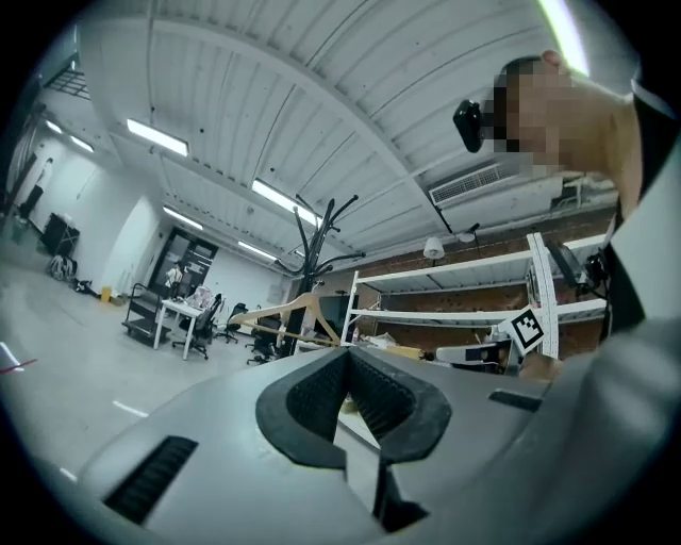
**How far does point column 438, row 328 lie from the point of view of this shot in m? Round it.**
1.7 m

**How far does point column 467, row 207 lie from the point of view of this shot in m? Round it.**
1.4 m

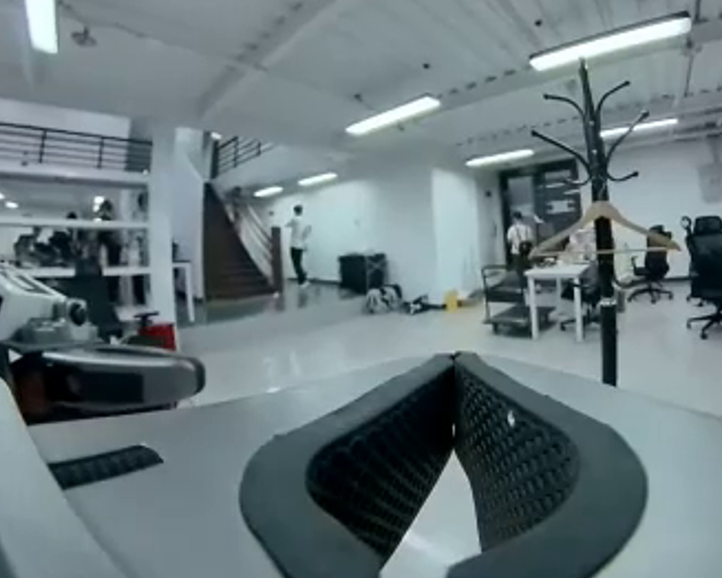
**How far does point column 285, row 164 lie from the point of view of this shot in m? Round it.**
5.8 m

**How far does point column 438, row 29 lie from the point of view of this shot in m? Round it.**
2.1 m

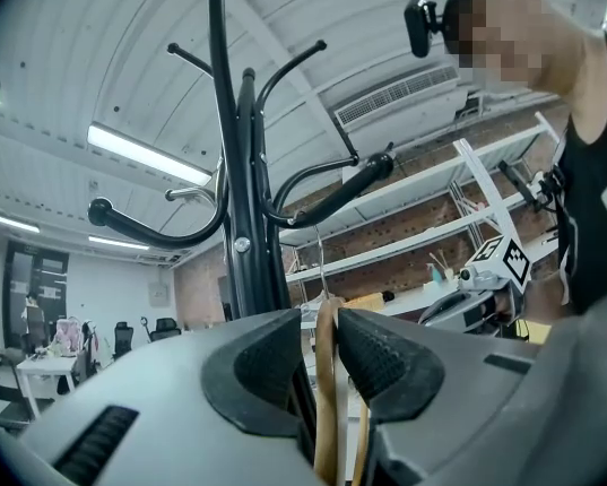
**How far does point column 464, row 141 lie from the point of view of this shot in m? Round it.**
0.8 m

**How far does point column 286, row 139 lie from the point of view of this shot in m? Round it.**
1.7 m

